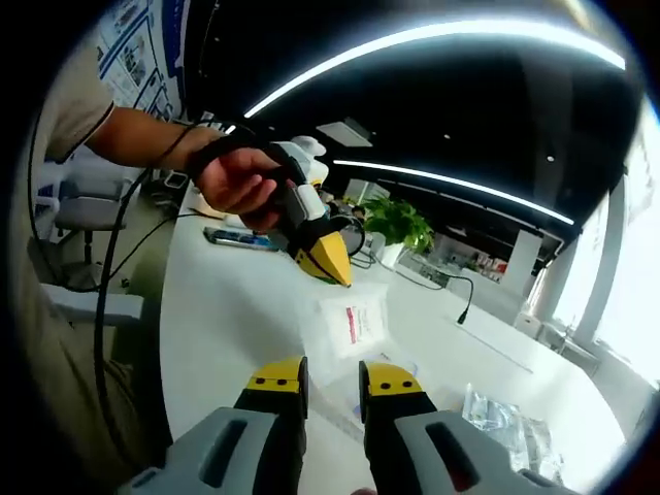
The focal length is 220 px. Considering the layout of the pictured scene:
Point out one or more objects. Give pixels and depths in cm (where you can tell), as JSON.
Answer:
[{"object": "white table", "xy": [238, 309], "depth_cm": 21.4}, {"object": "sheet goods", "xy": [353, 321]}]

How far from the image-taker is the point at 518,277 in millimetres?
3747

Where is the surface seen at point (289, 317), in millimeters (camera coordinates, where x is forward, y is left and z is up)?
(248, 63, -75)

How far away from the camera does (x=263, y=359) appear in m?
0.161

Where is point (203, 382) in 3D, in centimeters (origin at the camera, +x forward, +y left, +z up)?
(10.9, 9.5, -8.8)

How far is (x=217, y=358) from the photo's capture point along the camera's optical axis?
13.6 cm

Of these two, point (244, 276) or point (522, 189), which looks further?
point (522, 189)

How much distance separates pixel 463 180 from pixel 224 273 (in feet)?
13.507

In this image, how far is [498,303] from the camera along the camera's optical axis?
0.924m

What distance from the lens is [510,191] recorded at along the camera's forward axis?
9.219 ft

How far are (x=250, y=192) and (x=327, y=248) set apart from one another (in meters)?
0.092

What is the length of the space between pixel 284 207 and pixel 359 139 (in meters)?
4.314

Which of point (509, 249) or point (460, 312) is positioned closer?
point (460, 312)

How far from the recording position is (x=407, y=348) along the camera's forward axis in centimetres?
27.6

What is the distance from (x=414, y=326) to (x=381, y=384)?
318mm

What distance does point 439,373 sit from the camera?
22.8cm

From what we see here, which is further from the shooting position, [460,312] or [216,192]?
[460,312]

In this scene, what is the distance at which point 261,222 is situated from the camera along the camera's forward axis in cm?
20.7
